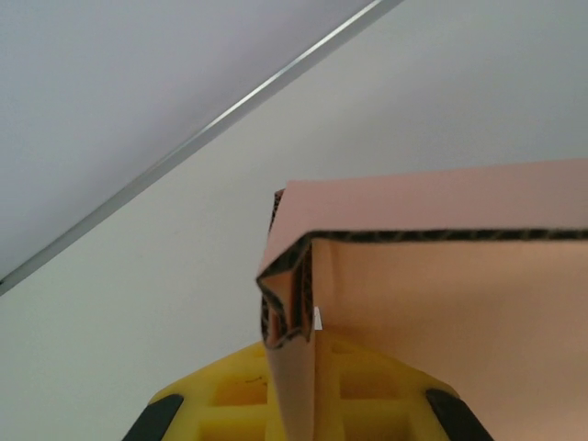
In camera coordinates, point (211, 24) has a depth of 0.41 meters.
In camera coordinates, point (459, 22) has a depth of 0.36 meters.
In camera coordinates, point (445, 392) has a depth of 0.06 meters.
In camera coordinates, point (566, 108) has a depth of 0.30 meters.
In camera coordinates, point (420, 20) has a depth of 0.39 meters.
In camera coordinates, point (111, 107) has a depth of 0.45 meters.
